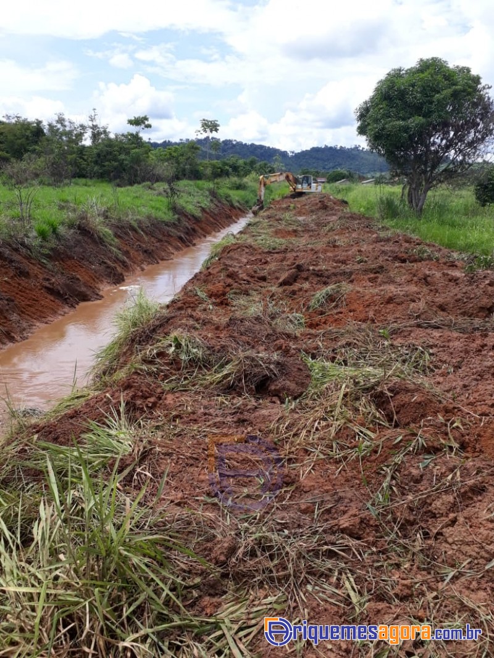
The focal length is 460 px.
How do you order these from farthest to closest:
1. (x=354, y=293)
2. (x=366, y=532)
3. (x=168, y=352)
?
1. (x=354, y=293)
2. (x=168, y=352)
3. (x=366, y=532)

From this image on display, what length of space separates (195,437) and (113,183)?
66.3ft

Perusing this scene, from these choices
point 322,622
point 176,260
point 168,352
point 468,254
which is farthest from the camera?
point 176,260

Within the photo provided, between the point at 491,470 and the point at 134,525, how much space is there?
2.09m

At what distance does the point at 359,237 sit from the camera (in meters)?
11.3

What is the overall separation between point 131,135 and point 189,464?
88.0 feet

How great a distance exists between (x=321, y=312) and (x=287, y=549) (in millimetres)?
4029

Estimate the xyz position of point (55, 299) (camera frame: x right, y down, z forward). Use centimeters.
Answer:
(-341, -53, 816)

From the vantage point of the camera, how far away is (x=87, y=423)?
3.37 meters

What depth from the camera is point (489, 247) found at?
9070 millimetres

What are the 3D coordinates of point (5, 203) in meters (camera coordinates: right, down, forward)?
(-4.94, -2.57, 9.38)

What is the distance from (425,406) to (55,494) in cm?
250

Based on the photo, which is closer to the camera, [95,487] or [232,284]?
[95,487]

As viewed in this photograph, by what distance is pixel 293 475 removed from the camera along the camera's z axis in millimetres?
2893

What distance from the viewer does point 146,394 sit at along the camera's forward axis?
12.5 ft

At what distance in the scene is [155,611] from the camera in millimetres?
2014

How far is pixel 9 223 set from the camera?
839 centimetres

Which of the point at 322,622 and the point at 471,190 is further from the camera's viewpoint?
the point at 471,190

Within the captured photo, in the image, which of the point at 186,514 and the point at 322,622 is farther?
the point at 186,514

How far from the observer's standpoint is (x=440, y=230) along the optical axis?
430 inches

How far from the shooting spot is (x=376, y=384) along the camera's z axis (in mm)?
3656

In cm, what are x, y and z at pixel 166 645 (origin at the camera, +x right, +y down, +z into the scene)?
(-34, 133, 192)

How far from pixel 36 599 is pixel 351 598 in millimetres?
1376
